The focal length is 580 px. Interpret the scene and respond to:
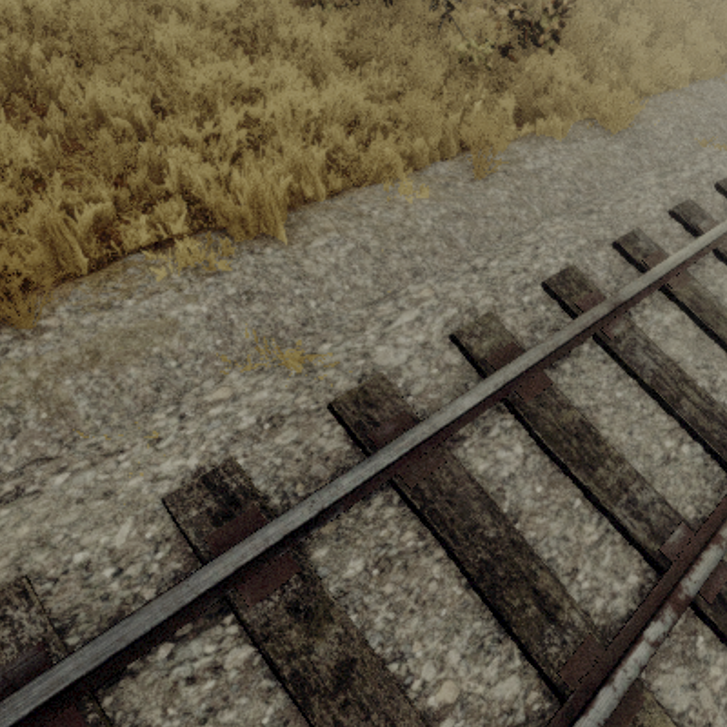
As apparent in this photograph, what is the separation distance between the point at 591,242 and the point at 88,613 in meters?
4.44

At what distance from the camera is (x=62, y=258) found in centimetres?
410

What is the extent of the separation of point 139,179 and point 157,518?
303 centimetres

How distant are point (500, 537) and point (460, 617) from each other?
479 millimetres

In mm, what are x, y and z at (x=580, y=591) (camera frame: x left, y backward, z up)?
(-1209, -3130, -1263)

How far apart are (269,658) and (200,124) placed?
4506 mm

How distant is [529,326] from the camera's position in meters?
4.16

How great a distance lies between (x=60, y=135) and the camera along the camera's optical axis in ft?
16.4

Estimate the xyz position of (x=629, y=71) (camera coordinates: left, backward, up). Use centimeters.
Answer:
(-359, -756, 391)

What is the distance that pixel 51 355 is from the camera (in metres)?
3.37

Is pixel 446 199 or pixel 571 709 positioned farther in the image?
pixel 446 199

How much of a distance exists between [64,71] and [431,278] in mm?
3530

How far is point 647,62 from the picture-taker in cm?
815

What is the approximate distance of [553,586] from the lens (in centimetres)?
305

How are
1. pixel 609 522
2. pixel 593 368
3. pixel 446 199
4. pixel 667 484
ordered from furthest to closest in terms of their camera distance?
1. pixel 446 199
2. pixel 593 368
3. pixel 667 484
4. pixel 609 522

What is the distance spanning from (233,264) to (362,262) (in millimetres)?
918

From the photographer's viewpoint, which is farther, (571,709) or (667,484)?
(667,484)

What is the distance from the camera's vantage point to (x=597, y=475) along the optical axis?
351cm

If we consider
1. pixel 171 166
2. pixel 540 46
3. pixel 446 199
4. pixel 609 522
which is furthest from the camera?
pixel 540 46

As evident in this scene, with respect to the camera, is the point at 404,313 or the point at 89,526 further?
the point at 404,313

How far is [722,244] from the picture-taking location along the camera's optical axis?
17.3ft

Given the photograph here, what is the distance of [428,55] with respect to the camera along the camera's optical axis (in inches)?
254

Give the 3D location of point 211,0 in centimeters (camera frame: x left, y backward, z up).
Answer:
(143, -572, 348)
